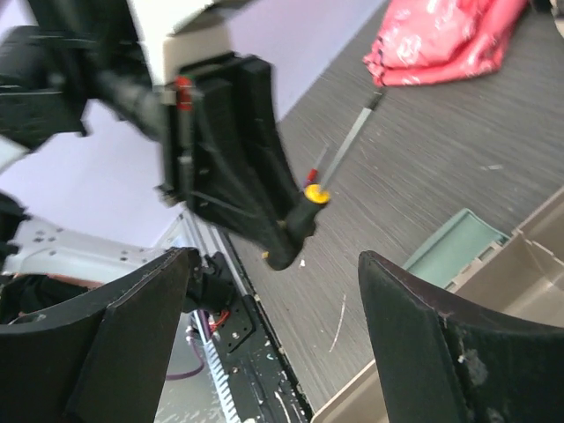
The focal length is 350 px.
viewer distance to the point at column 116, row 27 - 21.7cm
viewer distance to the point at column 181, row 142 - 22.0cm
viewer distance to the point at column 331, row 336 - 47.0cm
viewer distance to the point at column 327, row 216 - 56.0cm
